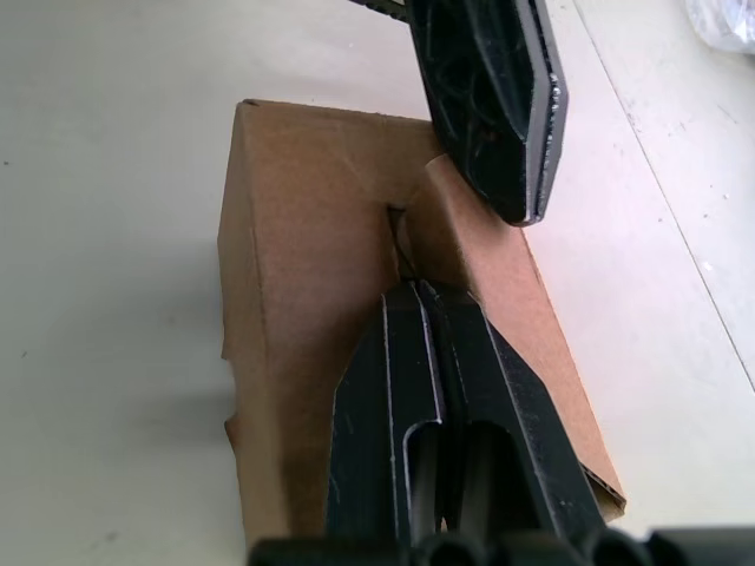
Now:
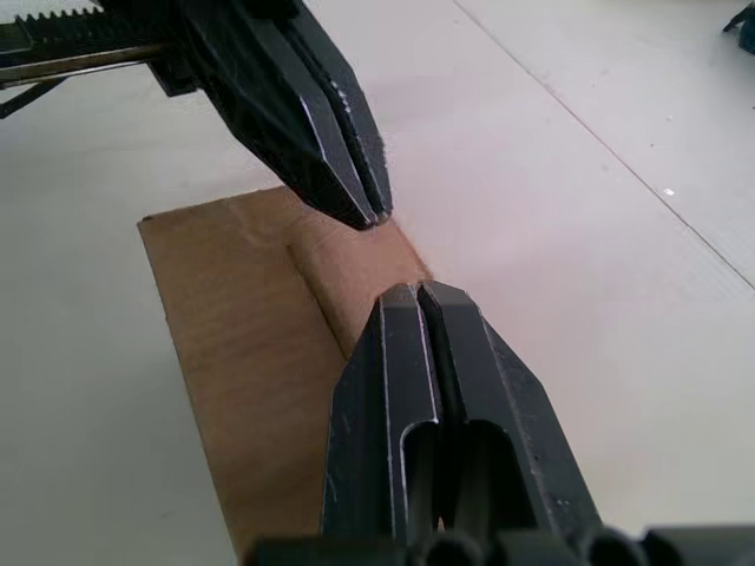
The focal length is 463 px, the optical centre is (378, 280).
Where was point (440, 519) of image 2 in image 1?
on the gripper
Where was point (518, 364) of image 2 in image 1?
on the gripper
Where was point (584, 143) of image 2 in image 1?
[647, 186]
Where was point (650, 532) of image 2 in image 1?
on the gripper
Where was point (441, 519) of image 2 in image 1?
on the gripper
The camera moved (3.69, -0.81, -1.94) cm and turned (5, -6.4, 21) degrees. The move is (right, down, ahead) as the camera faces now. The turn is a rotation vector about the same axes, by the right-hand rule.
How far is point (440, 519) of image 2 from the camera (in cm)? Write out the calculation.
Same point in image 1: it moves with the camera, so can't triangulate
Depth ≈ 6.7 cm
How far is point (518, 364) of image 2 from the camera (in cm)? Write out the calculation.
Same point in image 1: it moves with the camera, so can't triangulate
Depth ≈ 7.0 cm
